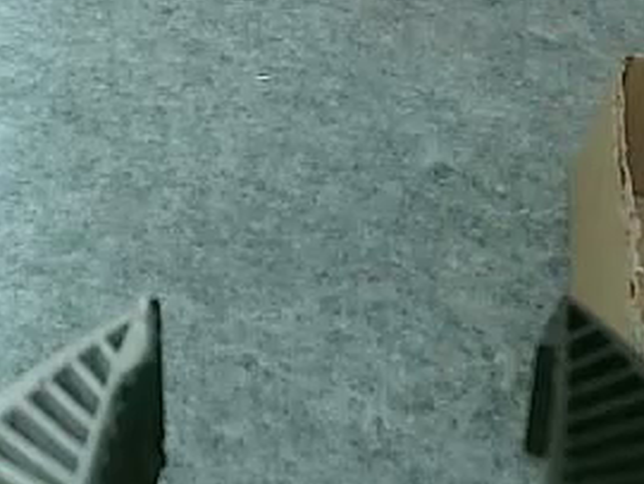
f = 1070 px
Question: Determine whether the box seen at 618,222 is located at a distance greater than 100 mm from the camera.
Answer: yep

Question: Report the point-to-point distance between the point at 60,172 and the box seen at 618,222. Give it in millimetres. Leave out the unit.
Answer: 168

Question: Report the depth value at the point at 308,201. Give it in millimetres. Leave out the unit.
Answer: 346

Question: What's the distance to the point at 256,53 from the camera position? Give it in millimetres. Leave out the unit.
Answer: 390

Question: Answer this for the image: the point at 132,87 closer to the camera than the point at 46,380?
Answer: nope

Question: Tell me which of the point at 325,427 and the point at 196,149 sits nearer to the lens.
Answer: point at 325,427

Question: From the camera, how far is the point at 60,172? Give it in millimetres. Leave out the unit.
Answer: 335

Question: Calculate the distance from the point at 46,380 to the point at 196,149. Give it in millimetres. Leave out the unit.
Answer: 248

